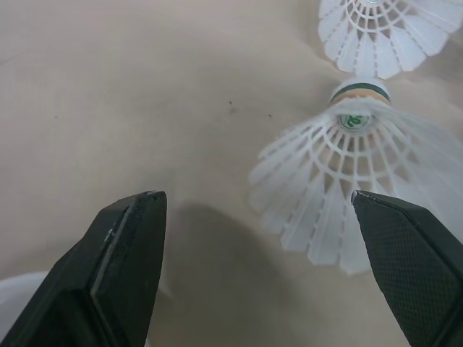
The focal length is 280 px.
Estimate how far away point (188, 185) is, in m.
0.114
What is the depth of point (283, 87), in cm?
14.6
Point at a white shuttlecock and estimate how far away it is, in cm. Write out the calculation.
Position in the image: (380, 39)
Endpoints: (321, 39), (447, 39)
Size in pixels = 447 − 321 = 126 px
Real size ≈ 6.6 cm
Depth = focal length × real size / size in pixels = 280 × 6.6 / 126 = 14.7 cm
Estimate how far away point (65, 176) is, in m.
0.113
